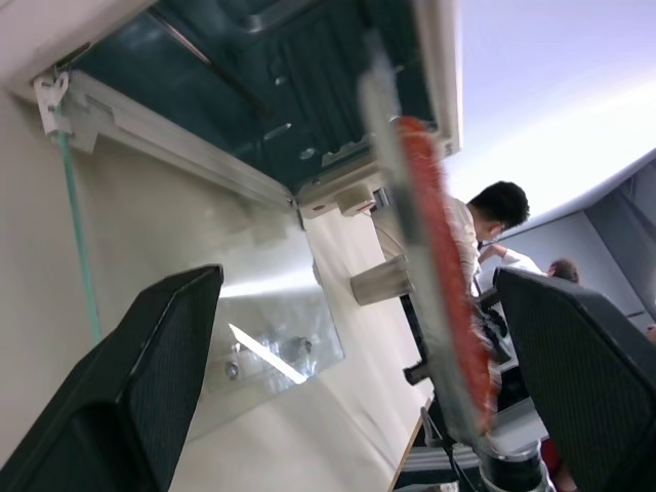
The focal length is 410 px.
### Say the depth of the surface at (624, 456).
2.4 inches

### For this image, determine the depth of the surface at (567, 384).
2.9 inches

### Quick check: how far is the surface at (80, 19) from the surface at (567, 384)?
7.3 inches

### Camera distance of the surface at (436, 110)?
13.3 inches

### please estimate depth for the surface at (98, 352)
2.5 inches

